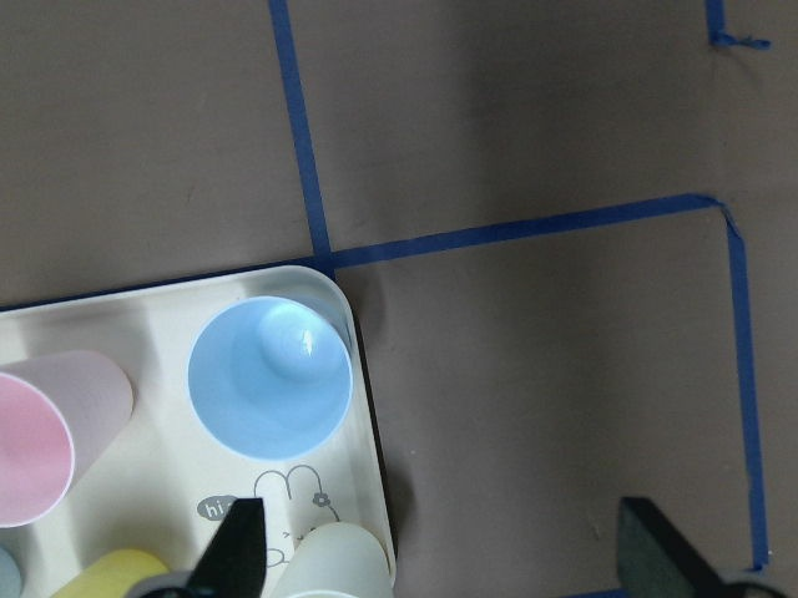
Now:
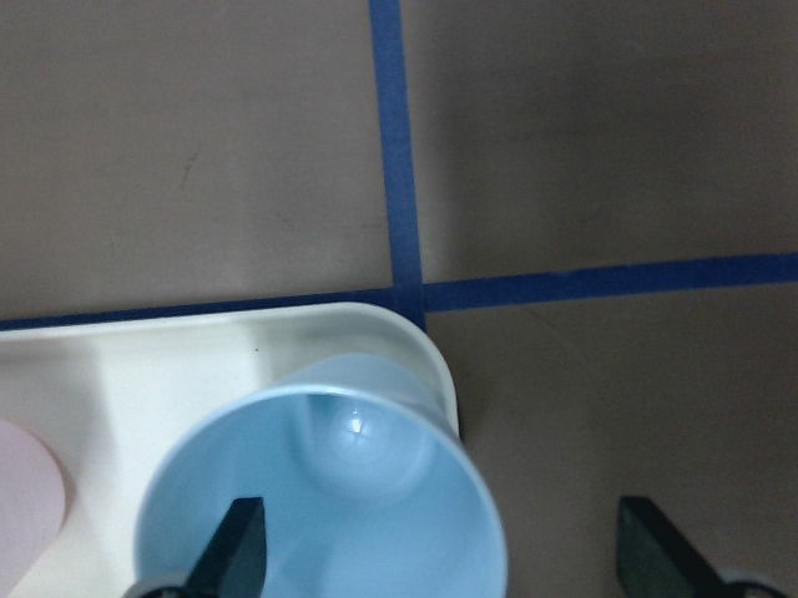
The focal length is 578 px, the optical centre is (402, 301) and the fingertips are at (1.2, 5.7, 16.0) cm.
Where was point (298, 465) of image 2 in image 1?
[268, 363]
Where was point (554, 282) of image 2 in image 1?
[406, 245]
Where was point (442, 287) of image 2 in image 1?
[342, 253]
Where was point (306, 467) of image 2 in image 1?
[272, 364]
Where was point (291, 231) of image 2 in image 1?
[251, 227]
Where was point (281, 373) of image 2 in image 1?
[253, 310]
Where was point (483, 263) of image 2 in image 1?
[364, 237]
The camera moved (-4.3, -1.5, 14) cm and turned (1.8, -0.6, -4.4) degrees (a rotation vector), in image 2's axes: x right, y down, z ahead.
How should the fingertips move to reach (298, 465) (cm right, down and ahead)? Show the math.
Match in image 1: (268, 363)
Lens distortion: small
With the camera's turn undone = (268, 363) rotated by (-1.8, 0.6, 4.4) degrees = (269, 371)
Disparity in y = 371 − 465 = -94 px
Pixels from centre = 371 − 301 = 70 px
Depth = (focal length × move down − pixels from centre × move ahead) / disparity = (578 × (-1.5) − 70 × 14) / (-94) = (-867 − 980) / (-94) = -1847 / (-94) = 19.6 cm
Right of the camera = (x − centre x) × depth / focal length = (298 − 402) × 19.6 / 578 = -3.5 cm
Down from the camera = (y − centre y) × depth / focal length = (465 − 301) × 19.6 / 578 = 5.6 cm
Offset = (right, down, depth) − fingertips = (-3.5, 5.6, 19.6) − (1.2, 5.7, 16.0) = (-4.7, -0.1, 3.6) cm
Between the fingers? no
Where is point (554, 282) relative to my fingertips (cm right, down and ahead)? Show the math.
Match in image 1: (406, 245)
Lens distortion: small
With the camera's turn undone = (406, 245) rotated by (-1.8, 0.6, 4.4) degrees = (416, 264)
Disparity in x = 416 − 554 = -138 px
Pixels from centre = 416 − 402 = 14 px
Depth = (focal length × move right − pixels from centre × move ahead) / disparity = (578 × (-4.3) − 14 × 14) / (-138) = (-2485.4 − 196) / (-138) = -2681.4 / (-138) = 19.4 cm
Right of the camera = (x − centre x) × depth / focal length = (554 − 402) × 19.4 / 578 = 5.1 cm
Down from the camera = (y − centre y) × depth / focal length = (282 − 301) × 19.4 / 578 = -0.6 cm
Offset = (right, down, depth) − fingertips = (5.1, -0.6, 19.4) − (1.2, 5.7, 16.0) = (3.9, -6.3, 3.4) cm
Between the fingers? no
